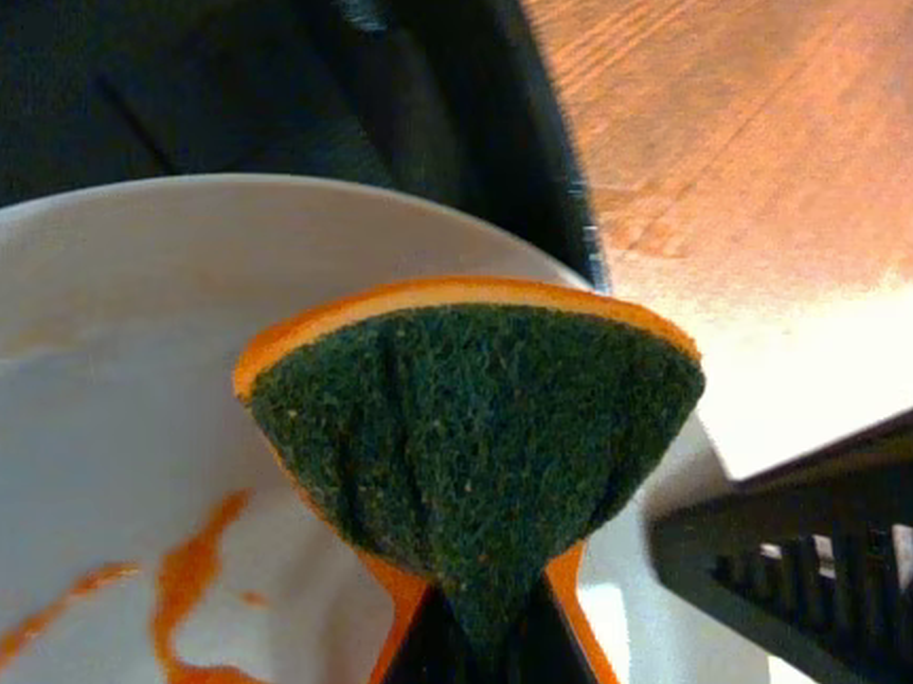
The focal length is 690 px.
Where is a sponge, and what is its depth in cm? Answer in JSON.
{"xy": [473, 403], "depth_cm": 7.8}
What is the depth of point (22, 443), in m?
0.095
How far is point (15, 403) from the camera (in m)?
0.093
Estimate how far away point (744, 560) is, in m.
0.137
